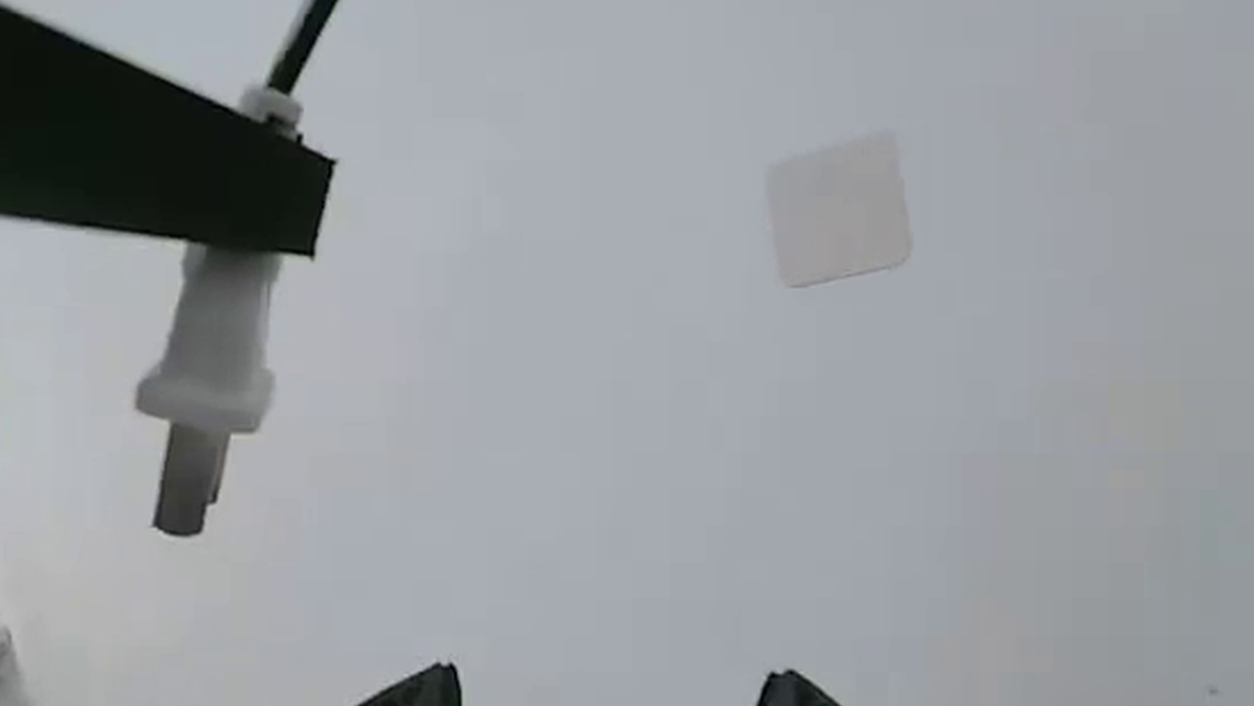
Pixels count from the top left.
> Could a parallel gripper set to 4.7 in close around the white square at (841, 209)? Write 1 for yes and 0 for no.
1
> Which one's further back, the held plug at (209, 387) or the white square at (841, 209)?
The white square.
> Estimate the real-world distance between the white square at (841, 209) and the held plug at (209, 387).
Approx. 37.1 cm.
